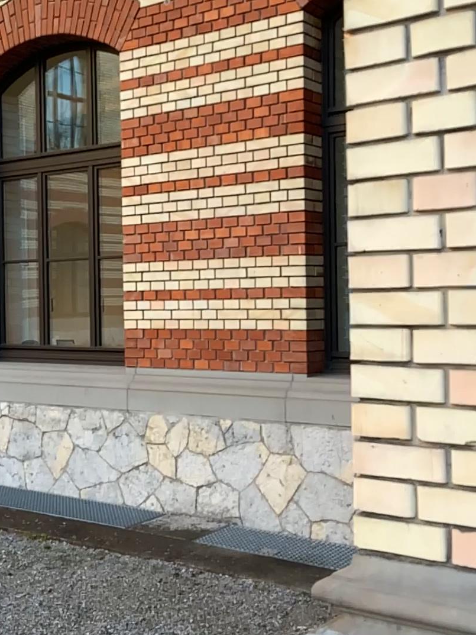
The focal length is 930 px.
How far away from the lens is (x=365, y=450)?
179 cm

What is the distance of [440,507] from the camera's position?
1690 millimetres

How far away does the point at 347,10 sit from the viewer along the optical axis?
70.0 inches

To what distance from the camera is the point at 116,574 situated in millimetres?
4999

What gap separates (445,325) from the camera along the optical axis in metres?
1.68

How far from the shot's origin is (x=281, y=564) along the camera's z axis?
16.1ft

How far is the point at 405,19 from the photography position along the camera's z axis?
5.54ft

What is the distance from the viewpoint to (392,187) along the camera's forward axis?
1.73 metres
